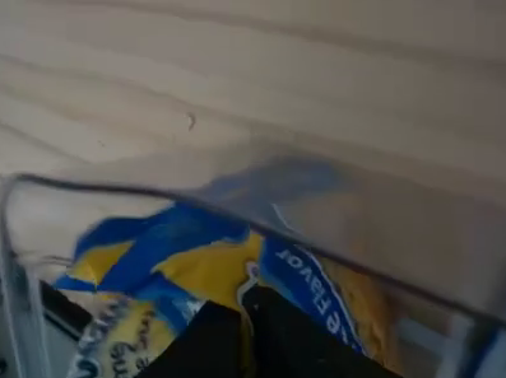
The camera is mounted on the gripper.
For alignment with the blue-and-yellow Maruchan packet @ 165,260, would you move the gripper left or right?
left
